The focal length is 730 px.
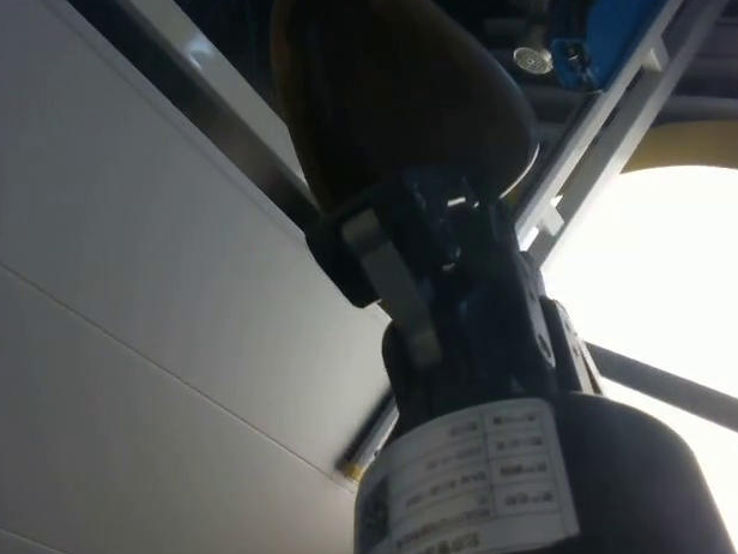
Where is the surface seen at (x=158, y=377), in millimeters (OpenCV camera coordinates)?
(-375, 179, 1303)

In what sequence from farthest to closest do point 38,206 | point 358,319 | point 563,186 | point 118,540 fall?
point 563,186 > point 358,319 > point 118,540 > point 38,206

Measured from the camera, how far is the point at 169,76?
171.6 cm

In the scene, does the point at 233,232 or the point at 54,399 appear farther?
the point at 233,232

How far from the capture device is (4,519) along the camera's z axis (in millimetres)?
1180

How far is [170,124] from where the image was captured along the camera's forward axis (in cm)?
125.7

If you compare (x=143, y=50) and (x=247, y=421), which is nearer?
(x=247, y=421)

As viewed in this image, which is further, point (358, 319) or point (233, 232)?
point (358, 319)

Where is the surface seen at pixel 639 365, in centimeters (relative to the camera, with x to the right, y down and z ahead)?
(64.7, 21.1, 174.6)

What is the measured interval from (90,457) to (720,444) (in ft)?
4.199

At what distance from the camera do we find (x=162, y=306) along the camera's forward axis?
4.208 ft

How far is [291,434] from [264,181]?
63.3 cm

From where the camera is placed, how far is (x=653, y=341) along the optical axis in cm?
179.0

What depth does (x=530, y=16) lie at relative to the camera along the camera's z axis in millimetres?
1981

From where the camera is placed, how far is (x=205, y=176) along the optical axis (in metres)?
1.316

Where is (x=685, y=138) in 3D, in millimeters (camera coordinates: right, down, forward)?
(846, -369, 1964)

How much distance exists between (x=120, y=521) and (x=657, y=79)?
1732 mm

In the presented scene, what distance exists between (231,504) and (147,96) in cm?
80.2

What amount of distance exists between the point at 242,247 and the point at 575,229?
3.248ft

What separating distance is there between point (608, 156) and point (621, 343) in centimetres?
51.0

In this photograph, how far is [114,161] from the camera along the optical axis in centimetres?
120.2

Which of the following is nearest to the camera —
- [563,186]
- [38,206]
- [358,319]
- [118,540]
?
[38,206]

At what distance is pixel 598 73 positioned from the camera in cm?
186.4
